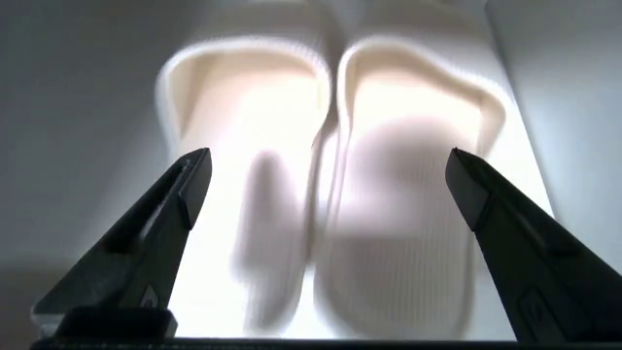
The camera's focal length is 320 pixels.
<question>What's the camera's distance to pixel (297,236)?
a. 6.1 inches
b. 12.6 inches</question>
<answer>a</answer>
<question>Which of these is closer to the viewer: pixel (547,316) or pixel (128,196)?
a. pixel (547,316)
b. pixel (128,196)</question>
<answer>a</answer>
<question>How far is pixel (128,196) away from pixel (524,53)?
a. 6.6 inches
b. 10.0 inches</question>
<answer>b</answer>
<question>From where the camera sits, does pixel (520,249) lie nearer than pixel (510,38)?
a. Yes
b. No</question>
<answer>a</answer>
<question>depth of pixel (524,53)
a. 4.1 inches
b. 7.7 inches
c. 2.2 inches
d. 1.2 inches</question>
<answer>b</answer>
<question>distance from camera to pixel (527,260)?
a. 3.2 inches
b. 6.3 inches
c. 12.4 inches</question>
<answer>a</answer>
